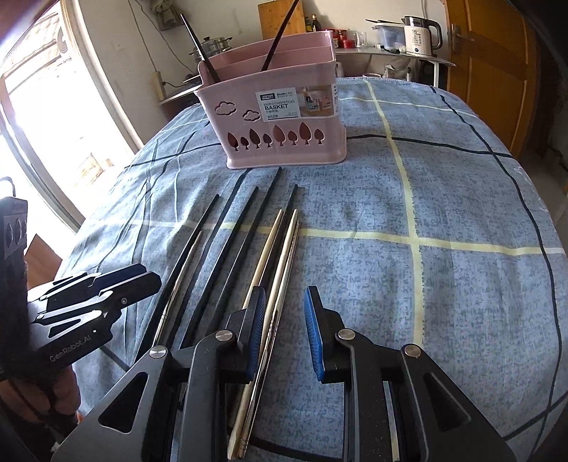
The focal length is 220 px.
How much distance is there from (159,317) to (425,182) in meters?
0.268

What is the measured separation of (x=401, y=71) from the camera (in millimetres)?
925

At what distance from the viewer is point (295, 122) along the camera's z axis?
19.4 cm

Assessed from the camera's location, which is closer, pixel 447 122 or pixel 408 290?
pixel 408 290

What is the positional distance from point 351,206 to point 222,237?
11.4 centimetres

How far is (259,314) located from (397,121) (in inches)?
12.15

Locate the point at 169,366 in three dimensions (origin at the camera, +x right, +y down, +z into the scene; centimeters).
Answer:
(-4.0, 4.5, 6.0)

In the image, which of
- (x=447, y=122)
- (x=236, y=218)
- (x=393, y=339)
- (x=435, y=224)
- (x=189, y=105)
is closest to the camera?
(x=393, y=339)

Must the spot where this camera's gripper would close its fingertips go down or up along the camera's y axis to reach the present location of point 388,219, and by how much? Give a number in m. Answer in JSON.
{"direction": "up", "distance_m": 0.052}

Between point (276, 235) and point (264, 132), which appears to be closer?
point (276, 235)

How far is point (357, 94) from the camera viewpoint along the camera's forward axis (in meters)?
0.338

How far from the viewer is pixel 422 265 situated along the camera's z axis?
13.0cm

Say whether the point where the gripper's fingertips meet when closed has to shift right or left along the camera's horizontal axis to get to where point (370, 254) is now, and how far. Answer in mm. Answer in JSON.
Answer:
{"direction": "right", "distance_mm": 61}

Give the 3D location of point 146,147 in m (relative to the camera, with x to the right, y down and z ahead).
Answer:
(-0.337, -0.225, 0.428)

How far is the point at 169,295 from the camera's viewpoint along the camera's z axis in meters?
0.166

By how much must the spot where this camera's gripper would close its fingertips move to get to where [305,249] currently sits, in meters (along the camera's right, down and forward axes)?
(0.016, -0.028, 0.033)

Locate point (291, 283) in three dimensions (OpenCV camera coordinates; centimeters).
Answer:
(0.6, 3.0, 14.9)

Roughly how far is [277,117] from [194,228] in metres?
0.138

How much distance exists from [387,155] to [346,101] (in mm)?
192

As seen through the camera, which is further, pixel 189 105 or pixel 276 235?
pixel 189 105

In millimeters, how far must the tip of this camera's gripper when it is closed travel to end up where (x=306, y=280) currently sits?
25

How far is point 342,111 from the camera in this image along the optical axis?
290mm

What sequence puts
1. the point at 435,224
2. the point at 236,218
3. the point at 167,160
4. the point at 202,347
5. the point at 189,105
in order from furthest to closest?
the point at 189,105 → the point at 167,160 → the point at 236,218 → the point at 435,224 → the point at 202,347

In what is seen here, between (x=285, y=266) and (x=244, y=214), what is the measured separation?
6.8cm

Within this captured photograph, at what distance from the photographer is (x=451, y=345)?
0.094 metres

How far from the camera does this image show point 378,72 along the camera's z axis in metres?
1.070

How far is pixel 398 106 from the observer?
284 millimetres
